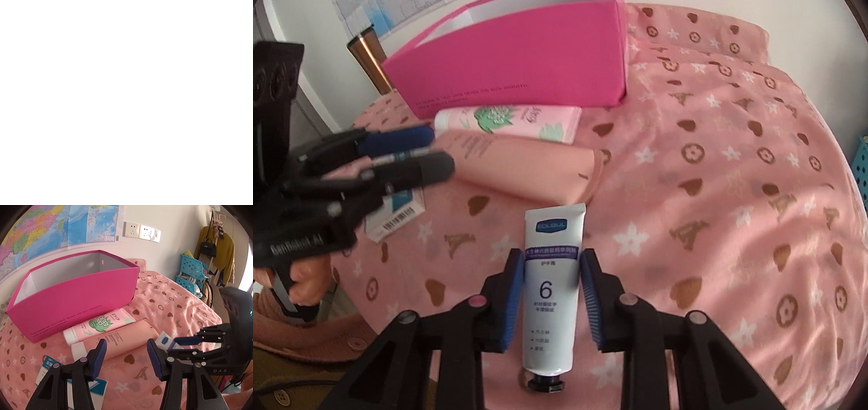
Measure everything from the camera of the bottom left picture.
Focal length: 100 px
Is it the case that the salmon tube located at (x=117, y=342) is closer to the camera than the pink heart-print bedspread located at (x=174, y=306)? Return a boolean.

true

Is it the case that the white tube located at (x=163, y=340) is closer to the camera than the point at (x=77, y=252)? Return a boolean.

true

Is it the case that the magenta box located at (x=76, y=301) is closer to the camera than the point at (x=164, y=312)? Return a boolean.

true

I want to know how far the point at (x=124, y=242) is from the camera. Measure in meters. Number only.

0.354

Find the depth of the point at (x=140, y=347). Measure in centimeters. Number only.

16.7

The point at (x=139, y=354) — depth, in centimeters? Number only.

15.7

